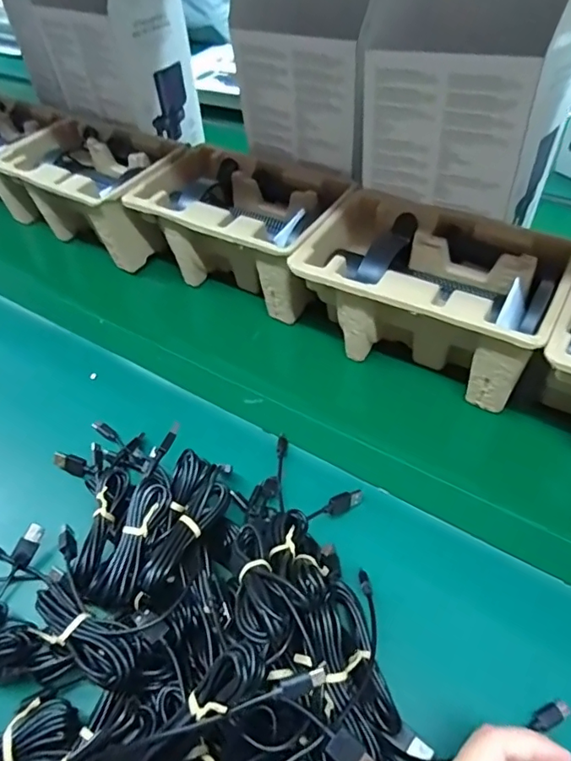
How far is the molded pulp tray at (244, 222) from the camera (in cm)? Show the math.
Opposite edges: (124, 203), (352, 185)
Real size: about 26.3 cm
Size in the image = sqrt((352 - 124)^2 + (203 - 185)^2) = 229 px
Focal length: about 510 px
Depth = focal length * real size / size in the image = 510 * 26.3 / 229 = 58.6 cm
